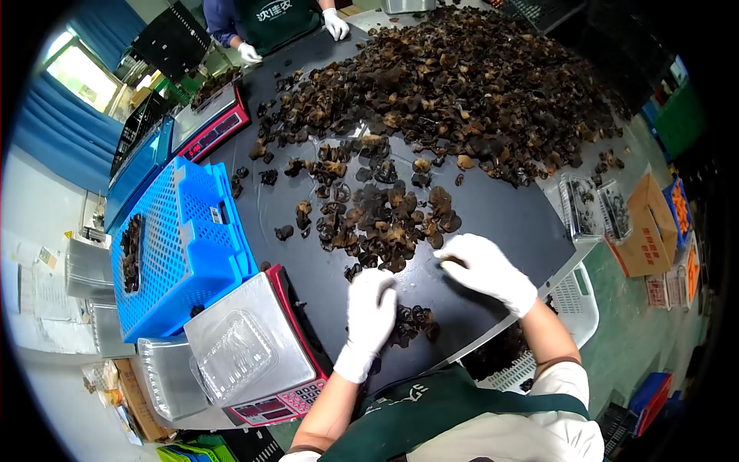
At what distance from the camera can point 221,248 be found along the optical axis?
470 millimetres

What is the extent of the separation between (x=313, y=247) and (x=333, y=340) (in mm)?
204

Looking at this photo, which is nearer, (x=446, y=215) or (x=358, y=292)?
(x=358, y=292)

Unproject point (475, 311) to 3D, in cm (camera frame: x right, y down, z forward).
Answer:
(23.1, 15.6, 42.1)

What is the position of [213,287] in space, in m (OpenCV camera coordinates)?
(-0.342, 0.122, 0.462)

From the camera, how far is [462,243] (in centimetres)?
33.6

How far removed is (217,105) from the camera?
1.856ft

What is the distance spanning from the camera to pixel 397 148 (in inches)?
20.73

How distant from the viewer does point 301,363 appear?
0.357 meters

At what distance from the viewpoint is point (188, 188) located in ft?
1.506

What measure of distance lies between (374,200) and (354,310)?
0.215 metres

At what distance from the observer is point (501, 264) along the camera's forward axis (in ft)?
0.977

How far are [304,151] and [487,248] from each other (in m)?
0.488

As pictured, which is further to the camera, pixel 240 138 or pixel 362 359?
pixel 240 138

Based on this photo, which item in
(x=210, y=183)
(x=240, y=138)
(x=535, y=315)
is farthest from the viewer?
(x=240, y=138)

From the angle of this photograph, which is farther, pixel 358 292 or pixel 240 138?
pixel 240 138

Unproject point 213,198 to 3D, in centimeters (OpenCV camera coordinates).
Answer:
(-39.8, -9.8, 54.7)

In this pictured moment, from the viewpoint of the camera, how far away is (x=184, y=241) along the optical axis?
1.284 feet

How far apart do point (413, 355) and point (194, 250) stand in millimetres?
491

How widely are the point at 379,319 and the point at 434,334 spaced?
0.159 m

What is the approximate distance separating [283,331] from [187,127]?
2.440ft

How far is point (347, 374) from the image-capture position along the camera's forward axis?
314 millimetres

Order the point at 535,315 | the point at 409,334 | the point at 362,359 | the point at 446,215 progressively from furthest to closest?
the point at 446,215
the point at 409,334
the point at 362,359
the point at 535,315
